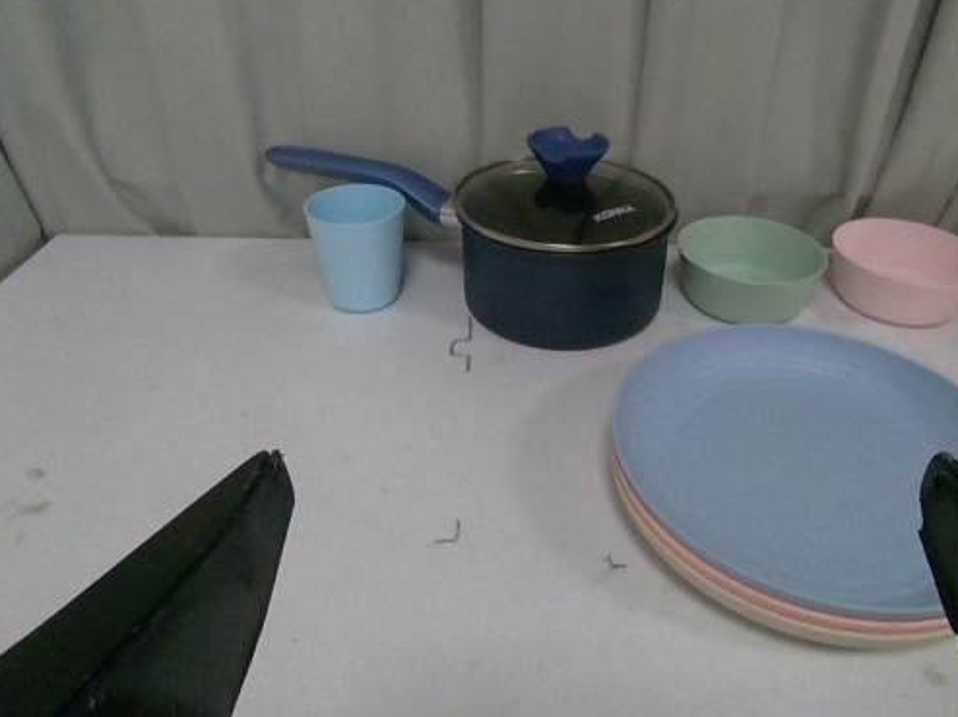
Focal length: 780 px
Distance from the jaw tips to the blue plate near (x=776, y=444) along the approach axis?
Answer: 28.6 cm.
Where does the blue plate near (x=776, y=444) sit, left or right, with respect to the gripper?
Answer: Right.
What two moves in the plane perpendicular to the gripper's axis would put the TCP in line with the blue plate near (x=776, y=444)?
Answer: Right by 14.9 cm, down by 24.6 cm.
